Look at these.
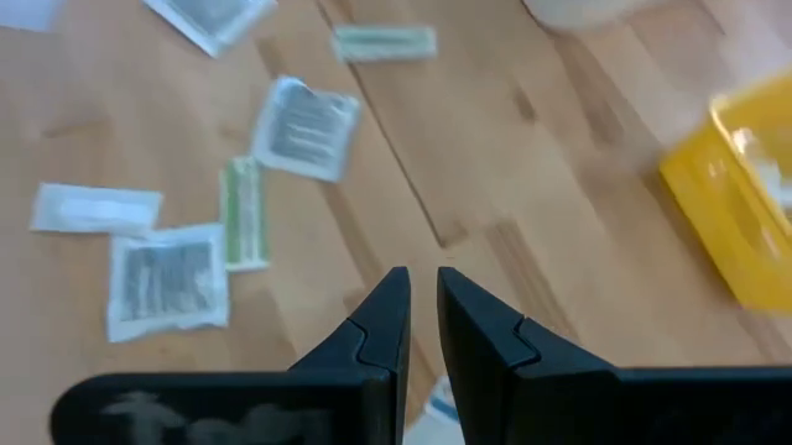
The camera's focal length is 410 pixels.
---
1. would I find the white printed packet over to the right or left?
left
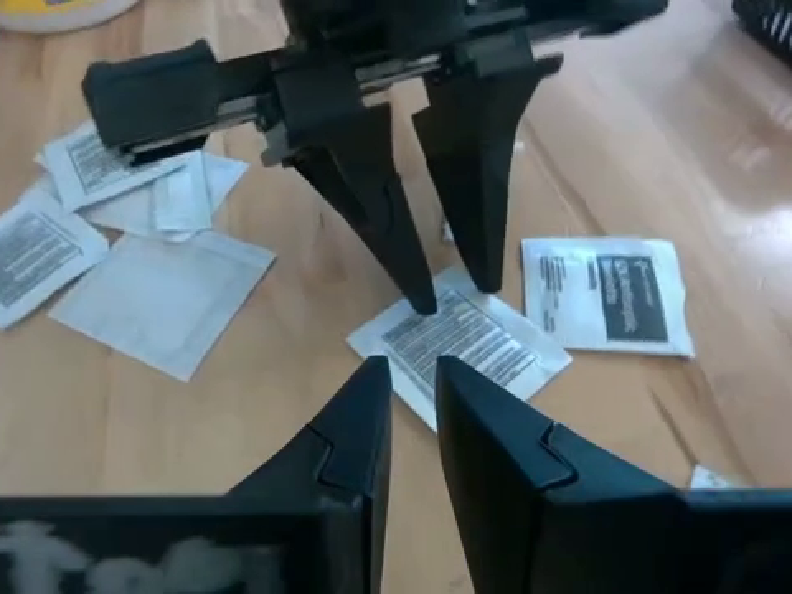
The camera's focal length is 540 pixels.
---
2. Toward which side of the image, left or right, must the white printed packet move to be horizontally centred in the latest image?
left
